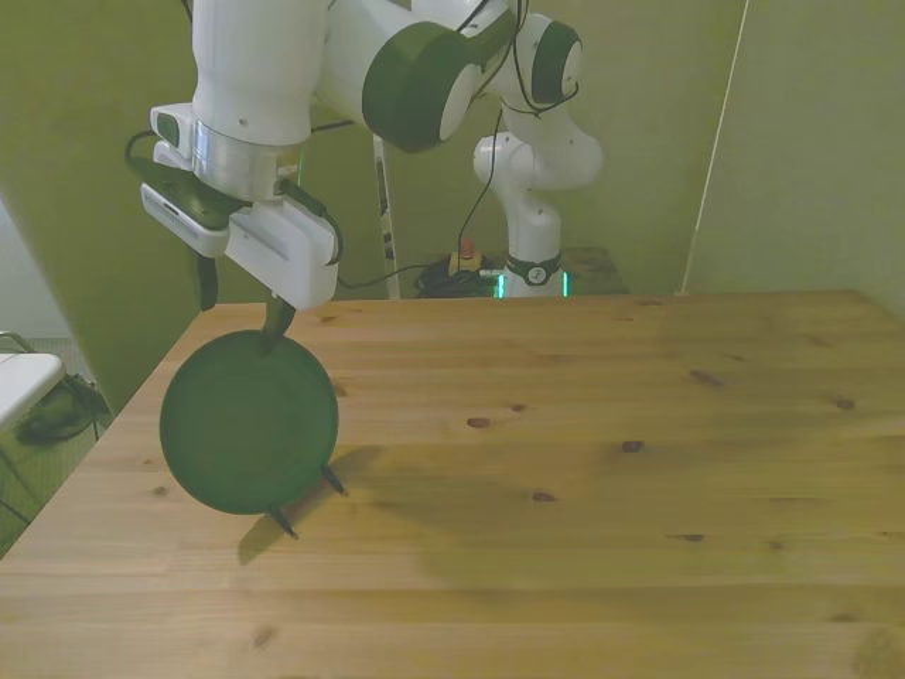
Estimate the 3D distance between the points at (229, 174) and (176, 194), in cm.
11.8
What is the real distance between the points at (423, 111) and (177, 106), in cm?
20.8
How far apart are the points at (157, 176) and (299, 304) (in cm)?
18.4
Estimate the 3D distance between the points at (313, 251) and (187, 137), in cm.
12.6
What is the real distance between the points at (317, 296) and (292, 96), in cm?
15.5
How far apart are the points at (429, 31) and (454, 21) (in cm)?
18.1
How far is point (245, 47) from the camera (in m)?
0.36
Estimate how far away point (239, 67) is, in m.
0.37
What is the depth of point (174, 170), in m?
0.49
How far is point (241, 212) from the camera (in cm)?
46.3
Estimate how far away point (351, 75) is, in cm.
42.0
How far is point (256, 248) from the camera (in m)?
0.47
